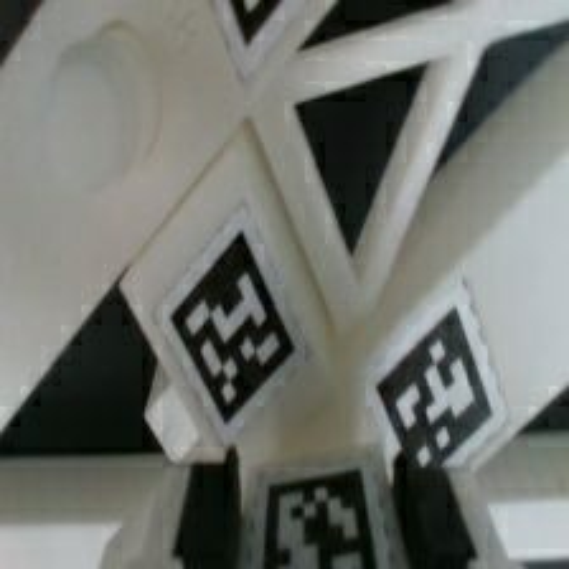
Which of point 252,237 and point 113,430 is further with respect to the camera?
point 113,430

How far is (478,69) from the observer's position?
0.570 feet

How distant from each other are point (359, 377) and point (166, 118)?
74mm

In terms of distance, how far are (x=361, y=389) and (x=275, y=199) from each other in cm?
4.6

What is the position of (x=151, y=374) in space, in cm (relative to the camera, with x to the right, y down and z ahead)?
(-6.9, 2.7, 20.3)

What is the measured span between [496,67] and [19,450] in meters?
0.26

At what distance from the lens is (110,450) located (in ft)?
0.71

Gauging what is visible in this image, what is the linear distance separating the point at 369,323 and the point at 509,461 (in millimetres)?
117

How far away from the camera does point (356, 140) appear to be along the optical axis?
18.1 cm

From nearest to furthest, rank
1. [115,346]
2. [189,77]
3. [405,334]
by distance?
[189,77] → [405,334] → [115,346]

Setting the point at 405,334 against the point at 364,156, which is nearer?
the point at 405,334

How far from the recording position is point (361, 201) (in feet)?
0.61

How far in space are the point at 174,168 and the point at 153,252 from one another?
0.02m

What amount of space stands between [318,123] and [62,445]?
6.51 inches

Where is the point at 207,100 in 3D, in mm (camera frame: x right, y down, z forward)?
(-22, -27, 109)

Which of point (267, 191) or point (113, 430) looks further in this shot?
point (113, 430)

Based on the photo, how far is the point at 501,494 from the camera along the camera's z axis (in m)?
0.19

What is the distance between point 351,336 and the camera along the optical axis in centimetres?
13.4

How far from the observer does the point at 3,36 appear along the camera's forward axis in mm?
172

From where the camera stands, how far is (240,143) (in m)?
0.11

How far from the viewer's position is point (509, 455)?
0.667ft

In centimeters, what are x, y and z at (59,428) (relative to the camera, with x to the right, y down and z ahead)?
(-12.1, 4.4, 21.3)

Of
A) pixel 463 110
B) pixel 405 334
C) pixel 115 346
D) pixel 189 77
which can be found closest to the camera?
pixel 189 77
